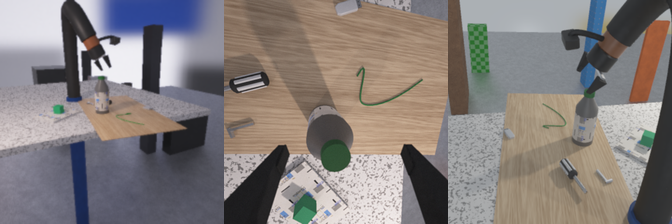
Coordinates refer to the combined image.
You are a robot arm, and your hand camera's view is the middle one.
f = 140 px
Q1. Tell me the distance from the camera to the hex key located at column 239, row 127.
A1. 27.1 cm

Q2. Find the depth of the plug located at column 347, row 7.
A2. 25.9 cm

Q3. Figure out whether the book located at column 311, row 188 or the screwdriver located at column 240, row 84 is nearer the camera.
A3. The screwdriver

